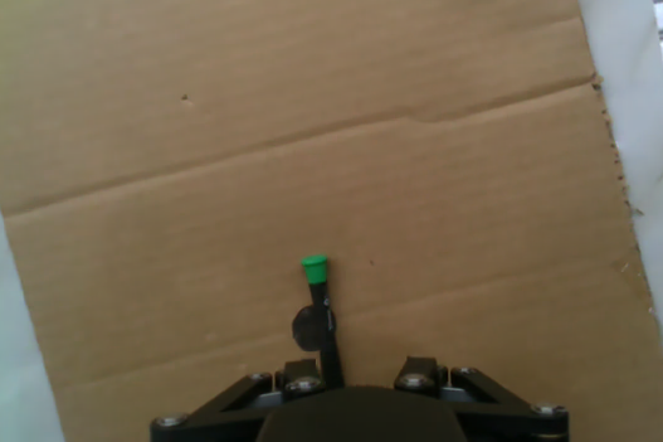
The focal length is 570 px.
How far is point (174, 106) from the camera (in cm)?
26.8
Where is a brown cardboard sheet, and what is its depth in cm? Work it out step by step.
Location: (230, 131)
Edges: (5, 215), (629, 215)
Apparent size = 629 − 5 = 624 px
Physical size ≈ 29.7 cm
Depth = focal length × physical size / apparent size = 570 × 29.7 / 624 = 27.1 cm
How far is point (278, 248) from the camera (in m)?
0.270
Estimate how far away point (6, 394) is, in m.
0.284
